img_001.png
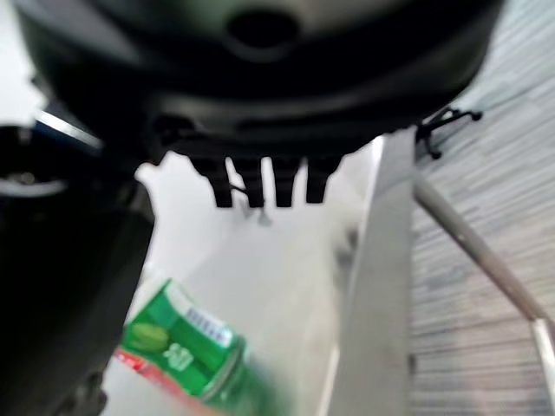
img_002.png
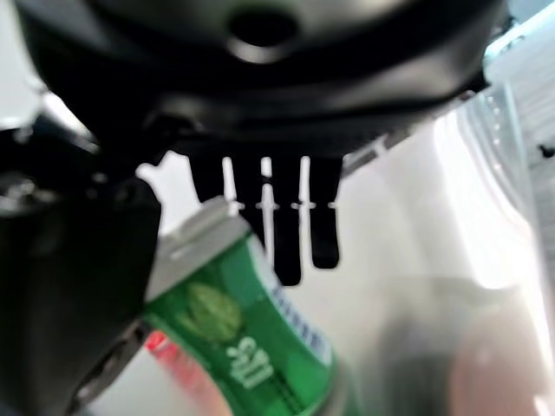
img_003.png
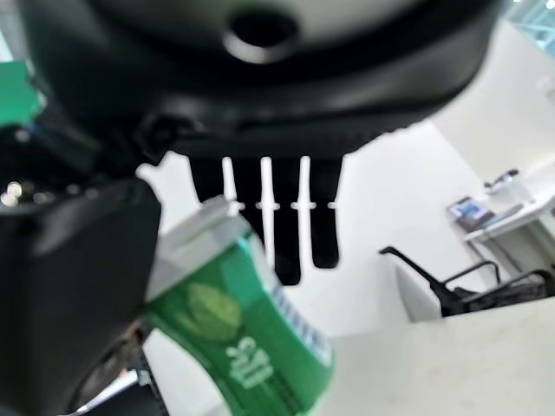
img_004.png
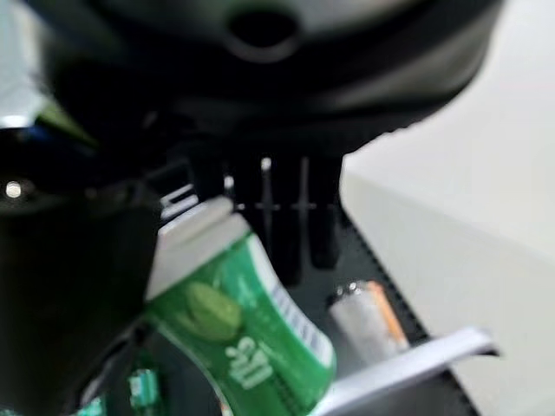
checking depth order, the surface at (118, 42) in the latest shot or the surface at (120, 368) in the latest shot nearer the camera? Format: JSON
{"answer": "surface at (118, 42) in the latest shot"}
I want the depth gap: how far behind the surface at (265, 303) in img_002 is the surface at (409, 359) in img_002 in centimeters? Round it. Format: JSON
{"answer_cm": 7}
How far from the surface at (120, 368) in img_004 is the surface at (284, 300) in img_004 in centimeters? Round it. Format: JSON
{"answer_cm": 5}
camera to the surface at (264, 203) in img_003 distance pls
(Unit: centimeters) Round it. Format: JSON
{"answer_cm": 14}
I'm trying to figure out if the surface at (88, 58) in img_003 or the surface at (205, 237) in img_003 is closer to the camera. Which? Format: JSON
{"answer": "surface at (88, 58) in img_003"}
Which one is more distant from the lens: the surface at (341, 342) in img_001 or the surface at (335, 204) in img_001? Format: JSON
{"answer": "surface at (335, 204) in img_001"}
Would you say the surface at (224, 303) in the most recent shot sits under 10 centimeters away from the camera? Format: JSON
{"answer": true}
